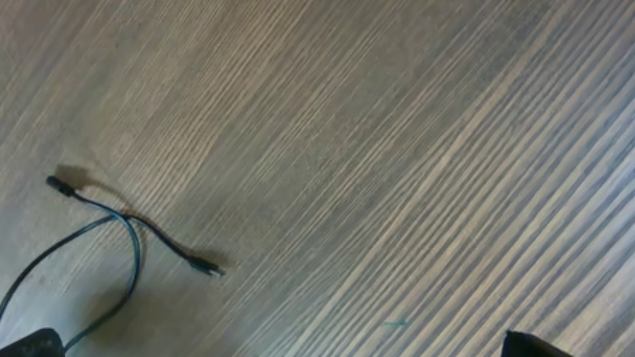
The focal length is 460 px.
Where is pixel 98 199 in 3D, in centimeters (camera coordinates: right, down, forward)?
(-15.7, 1.5, 31.7)

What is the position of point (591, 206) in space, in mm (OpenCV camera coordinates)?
(147, 15, 254)

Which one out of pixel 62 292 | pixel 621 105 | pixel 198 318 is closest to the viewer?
pixel 621 105

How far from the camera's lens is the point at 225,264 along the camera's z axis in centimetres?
29.4

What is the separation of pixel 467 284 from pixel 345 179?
0.301ft

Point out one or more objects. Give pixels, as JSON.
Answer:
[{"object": "cable", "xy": [129, 227]}]

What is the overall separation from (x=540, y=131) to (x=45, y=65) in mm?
341

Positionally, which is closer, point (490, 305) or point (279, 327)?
point (490, 305)

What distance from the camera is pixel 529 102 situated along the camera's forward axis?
263 millimetres

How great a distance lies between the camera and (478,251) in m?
0.264

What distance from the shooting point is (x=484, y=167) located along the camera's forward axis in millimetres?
266

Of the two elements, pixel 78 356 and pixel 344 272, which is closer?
pixel 344 272

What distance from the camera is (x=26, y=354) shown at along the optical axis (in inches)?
3.04

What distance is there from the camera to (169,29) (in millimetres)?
313

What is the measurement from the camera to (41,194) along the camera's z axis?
12.90 inches

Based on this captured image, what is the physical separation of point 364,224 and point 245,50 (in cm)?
13.6

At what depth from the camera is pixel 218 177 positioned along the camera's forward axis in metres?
0.299

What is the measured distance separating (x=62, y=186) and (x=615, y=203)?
0.351m
